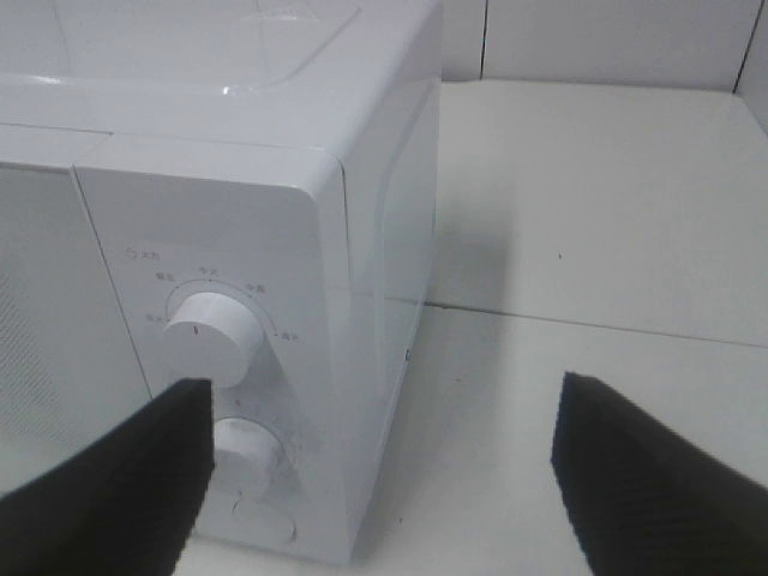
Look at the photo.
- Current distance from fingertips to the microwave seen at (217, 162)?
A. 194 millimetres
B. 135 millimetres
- B. 135 millimetres
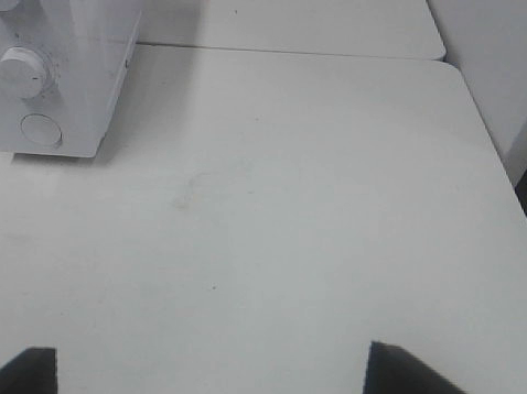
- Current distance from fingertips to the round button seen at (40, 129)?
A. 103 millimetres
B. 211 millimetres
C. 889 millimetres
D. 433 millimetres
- D. 433 millimetres
